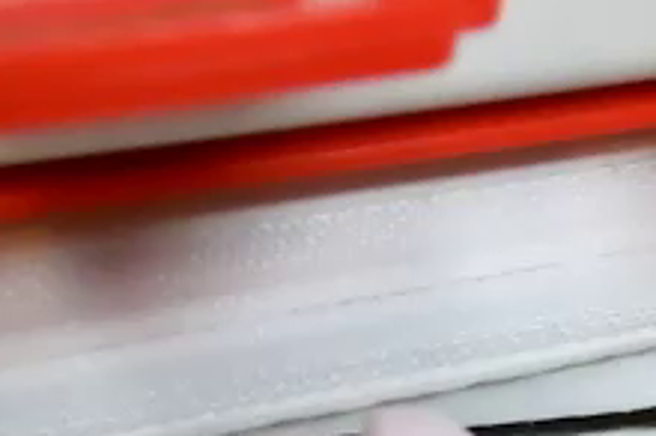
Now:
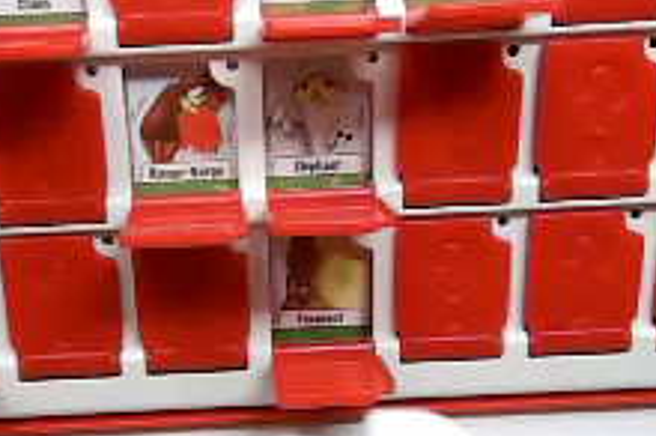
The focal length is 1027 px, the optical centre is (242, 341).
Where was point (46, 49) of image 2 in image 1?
out of view
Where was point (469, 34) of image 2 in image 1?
out of view
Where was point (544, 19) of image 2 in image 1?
out of view
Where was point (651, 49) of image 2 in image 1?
out of view
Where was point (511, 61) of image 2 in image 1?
out of view
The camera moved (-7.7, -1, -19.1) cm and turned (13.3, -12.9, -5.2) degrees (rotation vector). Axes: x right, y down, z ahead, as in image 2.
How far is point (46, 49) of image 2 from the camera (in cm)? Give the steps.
Same point in image 1: out of view, so can't triangulate
Depth ≈ 22.3 cm
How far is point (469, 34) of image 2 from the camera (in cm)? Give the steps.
Same point in image 1: out of view, so can't triangulate
Depth ≈ 23.1 cm
